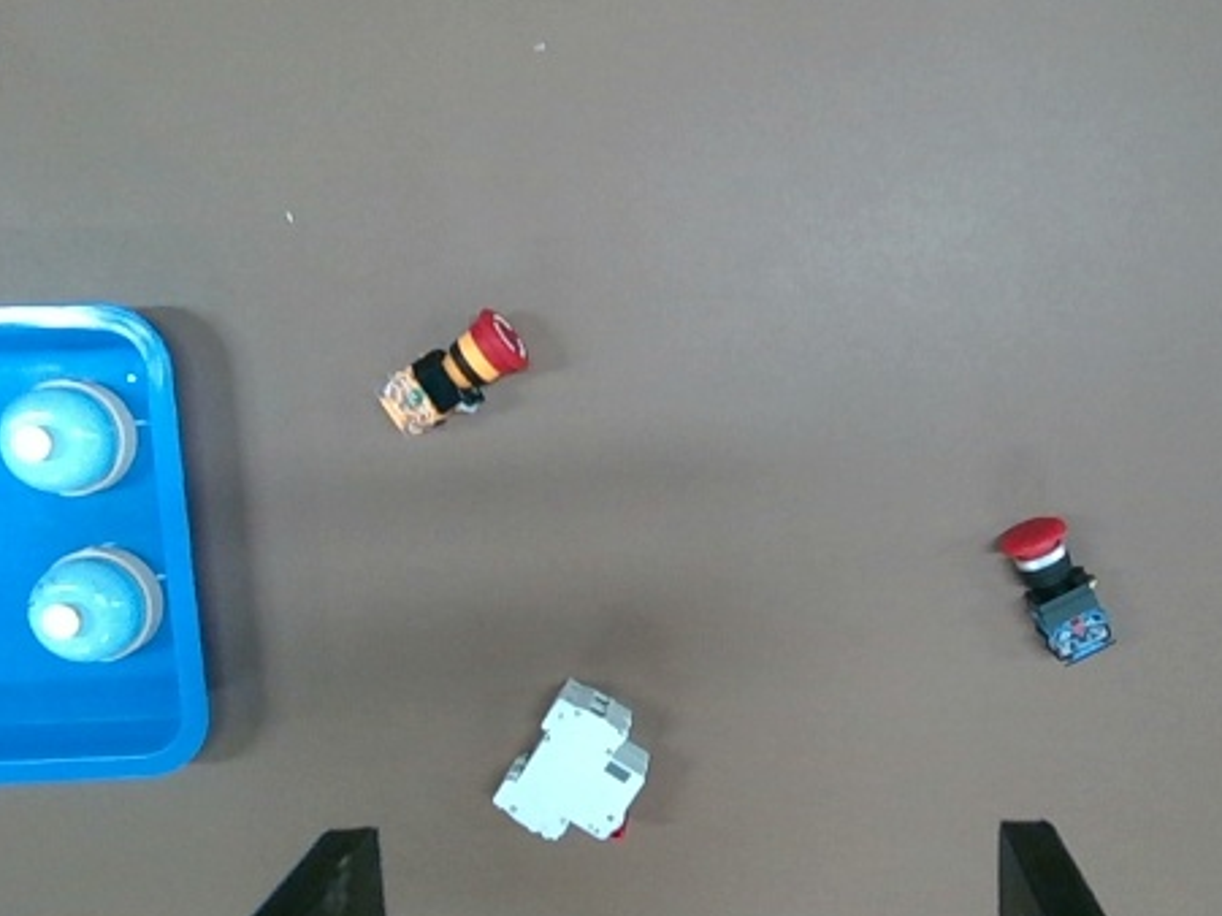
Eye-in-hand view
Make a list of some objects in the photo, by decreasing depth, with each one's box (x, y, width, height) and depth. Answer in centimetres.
1. small toy figure: [493, 680, 155, 160], 58.1 cm
2. small toy figure: [997, 518, 117, 146], 57.9 cm
3. small toy figure: [379, 309, 149, 127], 56.0 cm
4. light blue bottle: [27, 547, 136, 114], 56.0 cm

